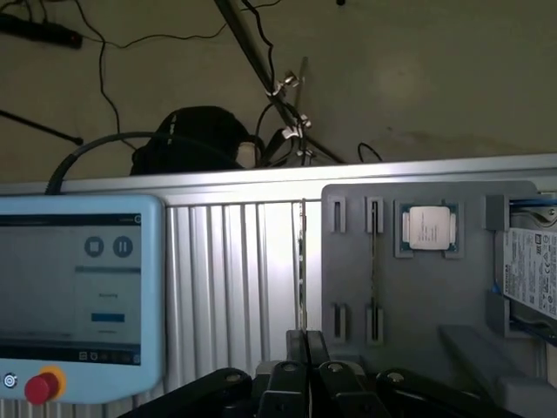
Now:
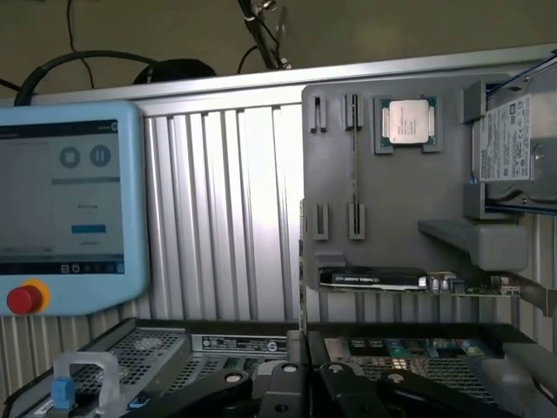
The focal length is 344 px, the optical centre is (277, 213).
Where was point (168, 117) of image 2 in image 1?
[189, 207]
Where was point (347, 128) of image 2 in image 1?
[367, 231]
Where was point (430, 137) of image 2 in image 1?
[451, 244]
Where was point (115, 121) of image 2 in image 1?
[138, 214]
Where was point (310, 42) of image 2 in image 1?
[330, 90]
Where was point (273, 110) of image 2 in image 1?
[293, 203]
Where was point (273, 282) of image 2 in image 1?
hidden
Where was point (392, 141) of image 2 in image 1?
[412, 247]
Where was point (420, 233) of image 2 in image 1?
[440, 341]
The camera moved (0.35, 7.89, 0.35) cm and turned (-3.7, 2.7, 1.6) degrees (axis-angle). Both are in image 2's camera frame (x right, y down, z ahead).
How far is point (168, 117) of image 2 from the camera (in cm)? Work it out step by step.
Same point in image 1: (189, 207)
Lens distortion: small
Corrected for the turn = (189, 207) rotated by (3.7, -2.7, -1.6) degrees = (171, 187)
Disparity in y = 187 − 117 = 70 px
Pixels from centre = 187 − 213 = -26 px
Depth = (focal length × move down − pixels from centre × move ahead) / disparity = (344 × 7.89 − (-26) × 0.35) / 70 = (2714.16 − (-9.1)) / 70 = 2723.26 / 70 = 38.9 cm
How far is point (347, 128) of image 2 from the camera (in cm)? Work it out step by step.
Same point in image 1: (367, 231)
Lens distortion: small
Corrected for the turn = (367, 231) rotated by (3.7, -2.7, -1.6) degrees = (350, 206)
Disparity in y = 206 − 128 = 78 px
Pixels from centre = 206 − 213 = -7 px
Depth = (focal length × move down − pixels from centre × move ahead) / disparity = (344 × 7.89 − (-7) × 0.35) / 78 = (2714.16 − (-2.45)) / 78 = 2716.61 / 78 = 34.8 cm
